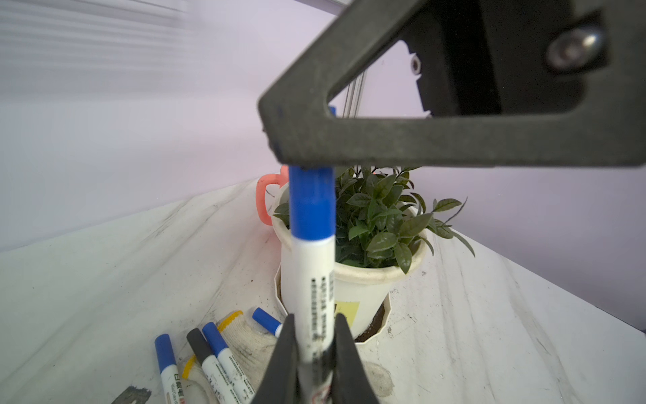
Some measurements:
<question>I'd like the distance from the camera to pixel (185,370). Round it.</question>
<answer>About 22 cm</answer>
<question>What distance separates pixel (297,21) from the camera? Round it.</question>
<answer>About 45 cm</answer>
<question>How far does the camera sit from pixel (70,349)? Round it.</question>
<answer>About 23 cm</answer>
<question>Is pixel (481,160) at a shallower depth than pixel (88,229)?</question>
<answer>Yes</answer>
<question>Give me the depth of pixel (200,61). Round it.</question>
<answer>About 37 cm</answer>
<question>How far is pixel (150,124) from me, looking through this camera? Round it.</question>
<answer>About 36 cm</answer>
